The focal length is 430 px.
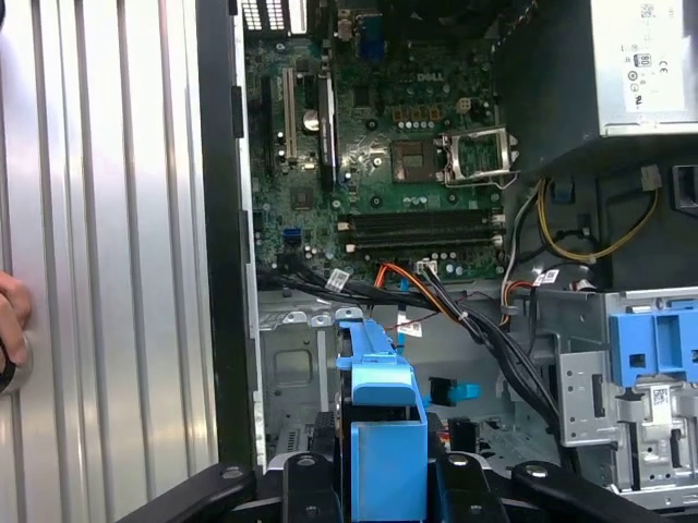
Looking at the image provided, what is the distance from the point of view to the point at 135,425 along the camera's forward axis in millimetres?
414

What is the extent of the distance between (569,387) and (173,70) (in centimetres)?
44.4

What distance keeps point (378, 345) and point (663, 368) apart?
22.6 cm

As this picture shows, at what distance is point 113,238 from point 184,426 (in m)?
0.196

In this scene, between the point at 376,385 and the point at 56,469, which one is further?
the point at 56,469

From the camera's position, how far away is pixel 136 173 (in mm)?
422

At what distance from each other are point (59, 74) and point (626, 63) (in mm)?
491

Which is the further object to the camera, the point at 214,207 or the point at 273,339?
the point at 273,339

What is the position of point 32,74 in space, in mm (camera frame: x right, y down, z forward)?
(-307, -187, 417)

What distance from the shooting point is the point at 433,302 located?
14.36 inches

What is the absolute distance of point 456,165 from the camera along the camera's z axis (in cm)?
41.6

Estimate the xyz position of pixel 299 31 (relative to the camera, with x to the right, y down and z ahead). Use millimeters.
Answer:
(-45, -224, 409)

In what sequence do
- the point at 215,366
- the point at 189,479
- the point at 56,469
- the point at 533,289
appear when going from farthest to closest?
the point at 56,469 → the point at 533,289 → the point at 215,366 → the point at 189,479

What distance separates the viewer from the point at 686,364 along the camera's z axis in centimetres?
27.2

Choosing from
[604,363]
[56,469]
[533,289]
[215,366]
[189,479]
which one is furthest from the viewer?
[56,469]

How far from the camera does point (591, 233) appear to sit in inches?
17.21

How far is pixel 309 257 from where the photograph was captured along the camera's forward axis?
16.03 inches

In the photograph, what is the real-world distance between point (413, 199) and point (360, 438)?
0.324m

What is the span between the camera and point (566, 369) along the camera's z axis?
0.278m

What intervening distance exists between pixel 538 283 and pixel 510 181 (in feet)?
0.349

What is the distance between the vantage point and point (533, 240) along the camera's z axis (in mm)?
430

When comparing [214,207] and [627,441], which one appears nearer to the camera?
[214,207]

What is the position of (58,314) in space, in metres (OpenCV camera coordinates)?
(-0.277, 0.046, 0.412)
